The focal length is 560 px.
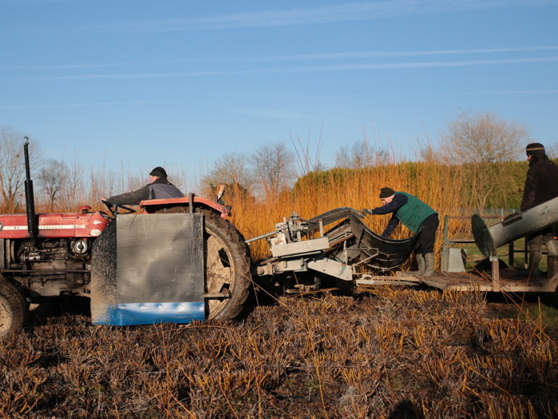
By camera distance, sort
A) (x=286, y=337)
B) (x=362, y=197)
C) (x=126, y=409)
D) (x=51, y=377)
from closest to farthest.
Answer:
(x=126, y=409)
(x=51, y=377)
(x=286, y=337)
(x=362, y=197)

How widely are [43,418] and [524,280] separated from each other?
16.0ft

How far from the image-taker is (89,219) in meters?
5.28

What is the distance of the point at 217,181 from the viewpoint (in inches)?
406

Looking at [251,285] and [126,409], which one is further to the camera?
[251,285]

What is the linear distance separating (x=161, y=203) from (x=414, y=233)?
306 centimetres

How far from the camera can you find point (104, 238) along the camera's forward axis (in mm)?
4931

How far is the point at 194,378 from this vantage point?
362 cm

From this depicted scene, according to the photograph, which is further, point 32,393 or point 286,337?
point 286,337

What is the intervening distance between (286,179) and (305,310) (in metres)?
3.34

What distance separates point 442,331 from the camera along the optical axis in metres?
4.70

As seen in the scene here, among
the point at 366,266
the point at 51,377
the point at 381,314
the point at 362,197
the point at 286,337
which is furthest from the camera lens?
the point at 362,197

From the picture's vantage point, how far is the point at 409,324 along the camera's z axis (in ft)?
16.6

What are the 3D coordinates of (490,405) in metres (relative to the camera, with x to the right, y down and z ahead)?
(1.09, 1.01, 2.91)

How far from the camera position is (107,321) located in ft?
16.0

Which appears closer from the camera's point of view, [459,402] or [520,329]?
[459,402]

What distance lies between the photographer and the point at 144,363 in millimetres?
4042

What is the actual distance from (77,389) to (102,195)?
5.03 meters

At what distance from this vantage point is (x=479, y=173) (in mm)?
19784

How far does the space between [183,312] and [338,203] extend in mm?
3900

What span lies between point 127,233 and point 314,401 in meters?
2.37

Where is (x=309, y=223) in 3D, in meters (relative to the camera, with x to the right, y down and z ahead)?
(0.30, 0.14, 5.67)

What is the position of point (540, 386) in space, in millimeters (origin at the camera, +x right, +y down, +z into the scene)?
(1563, 1058, 3388)
